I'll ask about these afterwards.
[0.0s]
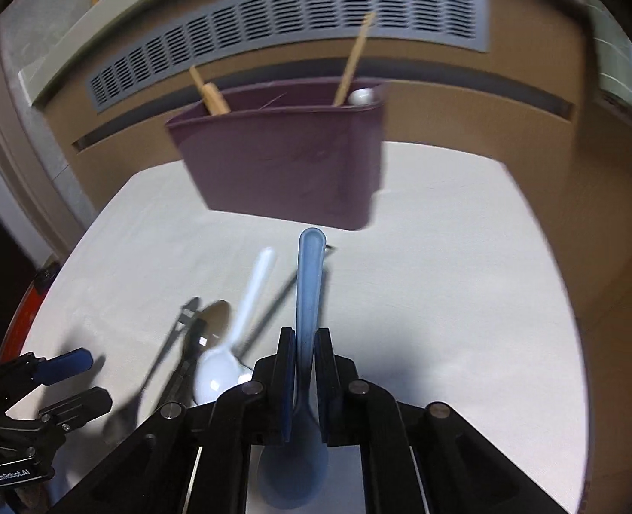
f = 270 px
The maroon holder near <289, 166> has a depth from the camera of 0.185 metres.
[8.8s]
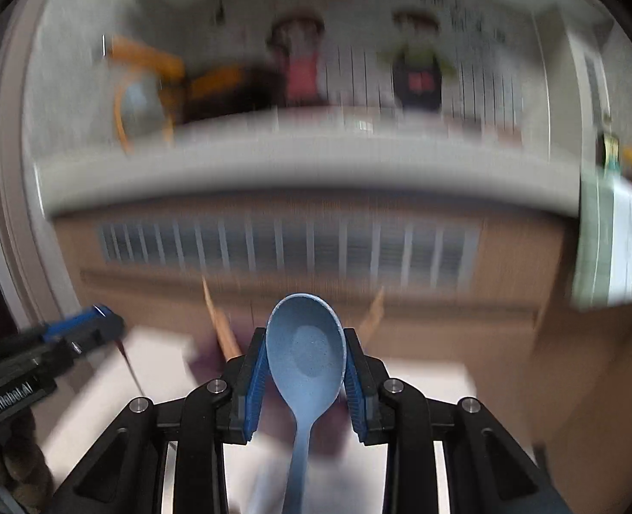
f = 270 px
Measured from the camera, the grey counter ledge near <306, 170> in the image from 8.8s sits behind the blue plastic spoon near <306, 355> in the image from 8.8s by 0.158 metres.
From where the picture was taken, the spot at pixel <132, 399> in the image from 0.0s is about 0.137 metres away.
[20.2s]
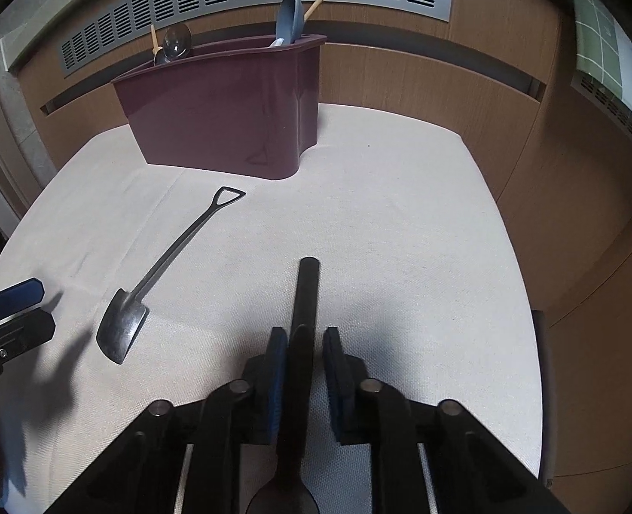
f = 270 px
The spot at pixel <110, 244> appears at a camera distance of 0.161 metres.
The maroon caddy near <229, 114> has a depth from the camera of 0.158 metres.
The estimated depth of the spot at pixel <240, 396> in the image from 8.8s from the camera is 0.074 metres.
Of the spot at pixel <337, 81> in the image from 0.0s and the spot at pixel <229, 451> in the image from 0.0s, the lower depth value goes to the spot at pixel <229, 451> in the image from 0.0s.
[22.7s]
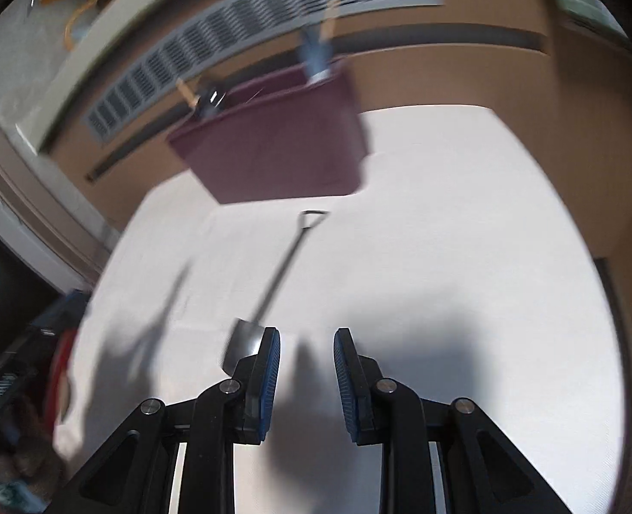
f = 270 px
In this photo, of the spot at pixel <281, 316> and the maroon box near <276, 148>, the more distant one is the maroon box near <276, 148>.
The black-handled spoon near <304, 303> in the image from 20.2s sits 0.133 metres from the camera.
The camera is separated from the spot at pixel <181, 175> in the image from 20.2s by 0.208 metres.
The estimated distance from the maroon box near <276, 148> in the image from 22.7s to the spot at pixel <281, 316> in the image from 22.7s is 0.127 metres.
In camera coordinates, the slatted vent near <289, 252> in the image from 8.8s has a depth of 0.323 metres.
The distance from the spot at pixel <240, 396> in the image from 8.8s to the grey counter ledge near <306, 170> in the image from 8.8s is 0.238 metres.
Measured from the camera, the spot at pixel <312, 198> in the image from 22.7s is 0.226 metres away.
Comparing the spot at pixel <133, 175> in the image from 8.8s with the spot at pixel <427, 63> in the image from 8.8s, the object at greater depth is the spot at pixel <427, 63> in the image from 8.8s.
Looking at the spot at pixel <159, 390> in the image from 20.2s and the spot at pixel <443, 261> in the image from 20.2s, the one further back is the spot at pixel <443, 261> in the image from 20.2s.
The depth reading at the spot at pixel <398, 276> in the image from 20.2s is 0.147 metres.
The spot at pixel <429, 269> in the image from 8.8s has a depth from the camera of 0.303 metres.
